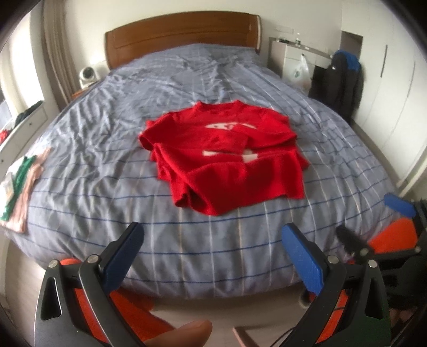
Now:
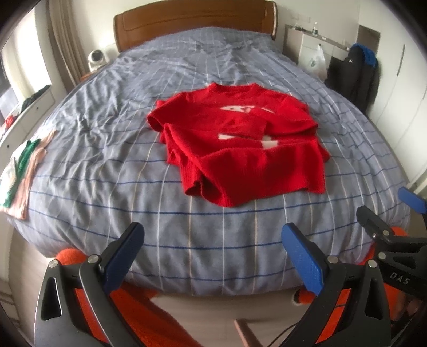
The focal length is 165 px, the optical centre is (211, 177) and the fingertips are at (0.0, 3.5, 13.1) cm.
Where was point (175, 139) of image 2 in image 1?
[164, 157]
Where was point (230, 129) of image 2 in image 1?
[214, 145]
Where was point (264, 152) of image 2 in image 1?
[244, 165]
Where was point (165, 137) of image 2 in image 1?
[155, 155]
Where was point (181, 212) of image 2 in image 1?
[172, 222]
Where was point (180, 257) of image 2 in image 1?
[173, 262]
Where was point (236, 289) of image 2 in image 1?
[227, 290]
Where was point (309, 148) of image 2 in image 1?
[288, 158]
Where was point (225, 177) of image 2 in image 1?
[210, 190]
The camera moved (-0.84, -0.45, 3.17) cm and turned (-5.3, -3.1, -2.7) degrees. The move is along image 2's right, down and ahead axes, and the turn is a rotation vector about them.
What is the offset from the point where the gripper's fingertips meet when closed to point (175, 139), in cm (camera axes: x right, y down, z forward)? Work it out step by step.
Match in image 1: (164, 157)
Lens distortion: small
With the camera's turn undone = (164, 157) rotated by (5.3, 3.1, 2.7) degrees = (174, 140)
Disparity in x = 174 - 175 = -1 px, too small to triangulate
Depth by eye ≈ 27.5 cm
Right of the camera ≈ -6.3 cm
Down from the camera ≈ -6.5 cm
Offset = (right, down, depth) - fingertips = (-6.3, -6.5, 27.5) - (0.0, 3.5, 13.1) = (-6.3, -10.0, 14.4) cm
If I closed now, would that point be between the fingertips? no
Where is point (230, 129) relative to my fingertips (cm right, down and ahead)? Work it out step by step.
Match in image 1: (214, 145)
Lens distortion: small
With the camera's turn undone = (214, 145) rotated by (5.3, 3.1, 2.7) degrees = (225, 129)
Disparity in x = 225 - 230 = -5 px, too small to triangulate
Depth by eye ≈ 31.8 cm
Right of the camera ≈ 3.7 cm
Down from the camera ≈ -9.6 cm
Offset = (right, down, depth) - fingertips = (3.7, -9.6, 31.8) - (0.0, 3.5, 13.1) = (3.7, -13.1, 18.7) cm
If I closed now, would that point be between the fingertips? no
